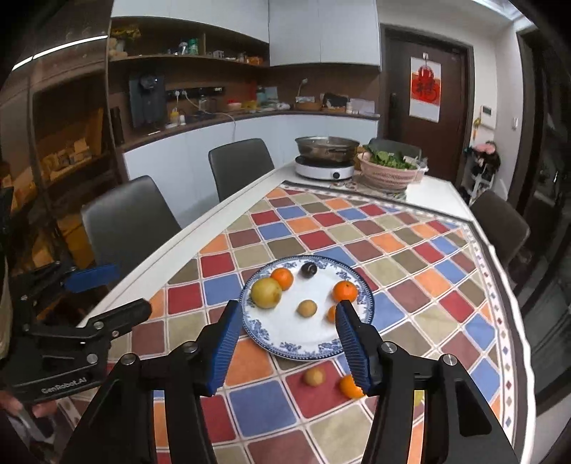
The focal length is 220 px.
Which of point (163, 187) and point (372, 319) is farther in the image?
point (163, 187)

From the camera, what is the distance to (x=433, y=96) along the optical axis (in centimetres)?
148.1

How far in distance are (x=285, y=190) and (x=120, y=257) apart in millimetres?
677

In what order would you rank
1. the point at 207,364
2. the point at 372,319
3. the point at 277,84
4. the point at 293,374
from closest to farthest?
the point at 207,364, the point at 293,374, the point at 372,319, the point at 277,84

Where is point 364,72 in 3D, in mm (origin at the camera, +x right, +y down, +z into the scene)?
(720, -1649, 1513)

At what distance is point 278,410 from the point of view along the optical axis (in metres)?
0.215

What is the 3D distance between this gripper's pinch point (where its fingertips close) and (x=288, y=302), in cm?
23.5

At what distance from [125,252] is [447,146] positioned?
2.734 m

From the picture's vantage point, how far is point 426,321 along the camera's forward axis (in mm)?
307

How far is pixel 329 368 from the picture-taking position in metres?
0.261

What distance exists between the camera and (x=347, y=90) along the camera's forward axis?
1.689 metres

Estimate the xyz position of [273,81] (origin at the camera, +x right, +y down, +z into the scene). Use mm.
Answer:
(-167, -1765, 1886)

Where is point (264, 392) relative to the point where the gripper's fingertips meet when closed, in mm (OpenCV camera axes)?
(-32, 150, 107)

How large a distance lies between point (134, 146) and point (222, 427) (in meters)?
1.049

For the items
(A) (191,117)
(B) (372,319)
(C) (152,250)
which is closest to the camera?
(B) (372,319)

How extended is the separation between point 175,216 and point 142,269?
2.398ft

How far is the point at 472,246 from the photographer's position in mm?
469

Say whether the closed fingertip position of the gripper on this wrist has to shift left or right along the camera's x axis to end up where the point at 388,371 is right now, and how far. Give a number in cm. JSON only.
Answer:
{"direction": "right", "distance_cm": 3.5}

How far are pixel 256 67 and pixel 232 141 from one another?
41.47 inches

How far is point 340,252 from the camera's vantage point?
1.525 feet

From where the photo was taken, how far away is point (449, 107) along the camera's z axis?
1.457 meters

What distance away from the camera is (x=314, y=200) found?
2.245ft

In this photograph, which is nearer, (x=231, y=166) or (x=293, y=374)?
(x=293, y=374)

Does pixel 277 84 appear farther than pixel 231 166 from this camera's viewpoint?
Yes

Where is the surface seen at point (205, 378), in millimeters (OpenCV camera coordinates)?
(-29, 46, 62)

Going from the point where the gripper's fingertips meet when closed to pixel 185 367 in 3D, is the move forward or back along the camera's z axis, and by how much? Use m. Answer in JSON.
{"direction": "back", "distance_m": 0.066}

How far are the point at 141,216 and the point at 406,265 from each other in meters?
0.909
